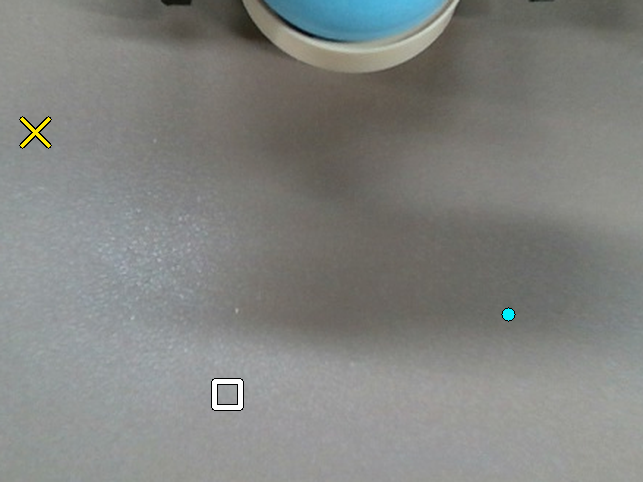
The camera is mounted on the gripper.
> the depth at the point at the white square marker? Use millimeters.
145
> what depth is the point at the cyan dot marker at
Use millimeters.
149
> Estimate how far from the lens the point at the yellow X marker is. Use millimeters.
147
